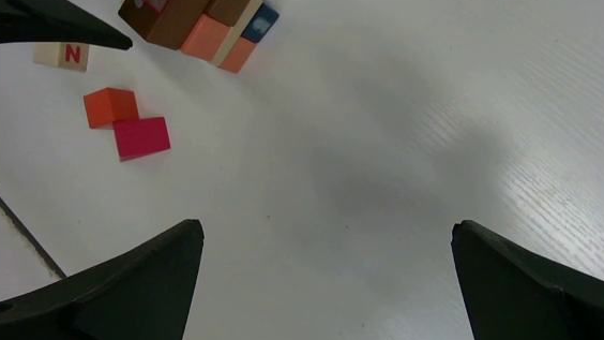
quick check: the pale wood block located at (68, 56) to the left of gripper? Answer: yes
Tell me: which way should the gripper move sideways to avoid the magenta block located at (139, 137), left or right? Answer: right
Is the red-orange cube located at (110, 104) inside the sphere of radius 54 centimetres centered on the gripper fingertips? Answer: yes
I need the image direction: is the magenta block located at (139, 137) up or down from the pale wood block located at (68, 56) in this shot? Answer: down
